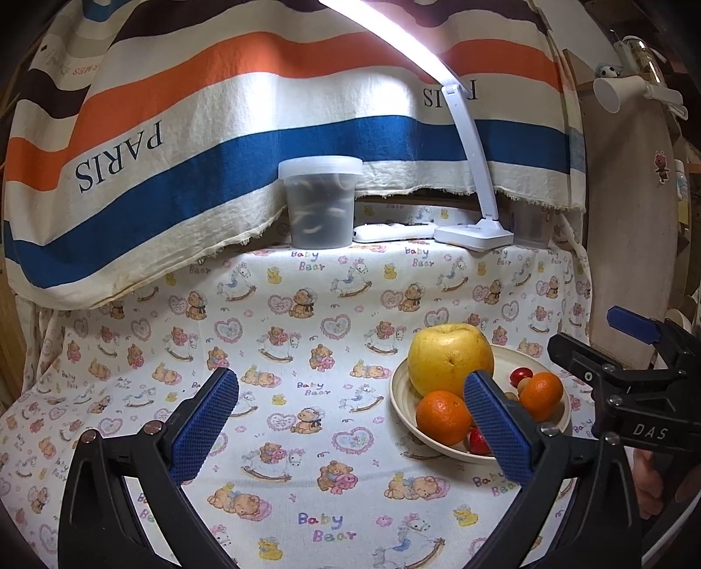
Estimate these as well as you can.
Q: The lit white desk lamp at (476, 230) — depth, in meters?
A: About 0.339 meters
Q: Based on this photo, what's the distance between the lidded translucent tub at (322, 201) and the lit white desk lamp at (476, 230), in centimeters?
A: About 21.3 centimeters
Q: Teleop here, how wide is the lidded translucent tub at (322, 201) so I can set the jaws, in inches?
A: About 3.2 inches
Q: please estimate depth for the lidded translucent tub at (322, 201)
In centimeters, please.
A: About 29.2 centimeters
